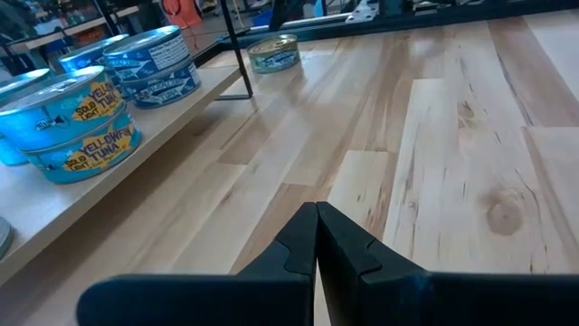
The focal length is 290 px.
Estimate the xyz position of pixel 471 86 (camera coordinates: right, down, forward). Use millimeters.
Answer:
(187, -82, 301)

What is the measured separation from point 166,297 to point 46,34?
3840 millimetres

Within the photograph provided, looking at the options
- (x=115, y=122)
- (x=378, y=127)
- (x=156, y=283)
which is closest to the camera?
(x=156, y=283)

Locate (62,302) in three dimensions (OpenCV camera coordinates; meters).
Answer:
(-0.155, 0.093, 0.197)

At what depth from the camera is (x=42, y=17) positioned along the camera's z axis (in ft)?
9.72

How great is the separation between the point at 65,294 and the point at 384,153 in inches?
10.25

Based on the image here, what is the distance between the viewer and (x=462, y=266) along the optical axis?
15.6 cm

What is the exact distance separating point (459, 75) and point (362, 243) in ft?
1.08

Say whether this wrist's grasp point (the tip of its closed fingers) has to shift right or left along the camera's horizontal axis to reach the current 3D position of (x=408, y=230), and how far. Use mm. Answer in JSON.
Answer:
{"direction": "right", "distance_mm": 63}

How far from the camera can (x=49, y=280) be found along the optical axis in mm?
215

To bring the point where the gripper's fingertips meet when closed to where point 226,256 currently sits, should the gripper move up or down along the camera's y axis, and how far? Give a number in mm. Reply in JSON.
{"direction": "down", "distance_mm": 42}

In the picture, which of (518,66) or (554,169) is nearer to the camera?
(554,169)

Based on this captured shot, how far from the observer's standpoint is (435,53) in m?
0.39

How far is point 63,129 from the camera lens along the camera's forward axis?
0.21 metres

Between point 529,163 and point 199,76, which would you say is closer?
point 529,163

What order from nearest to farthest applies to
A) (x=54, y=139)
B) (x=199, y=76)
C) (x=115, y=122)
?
1. (x=54, y=139)
2. (x=115, y=122)
3. (x=199, y=76)

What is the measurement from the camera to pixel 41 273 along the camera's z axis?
0.22m

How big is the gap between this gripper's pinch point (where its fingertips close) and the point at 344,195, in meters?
0.11

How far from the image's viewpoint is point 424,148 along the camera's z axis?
241 millimetres

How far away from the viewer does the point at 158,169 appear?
30.9cm

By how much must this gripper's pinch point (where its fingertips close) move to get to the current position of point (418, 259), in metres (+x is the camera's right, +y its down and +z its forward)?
(0.062, 0.034, 0.056)

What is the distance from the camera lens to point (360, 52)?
1.491ft

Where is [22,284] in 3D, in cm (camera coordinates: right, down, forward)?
(-20.2, 8.9, 21.8)

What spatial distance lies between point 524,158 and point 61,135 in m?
0.34

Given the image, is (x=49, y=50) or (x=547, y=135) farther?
(x=49, y=50)

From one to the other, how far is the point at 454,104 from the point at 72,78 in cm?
34.0

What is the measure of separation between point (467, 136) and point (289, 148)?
0.15m
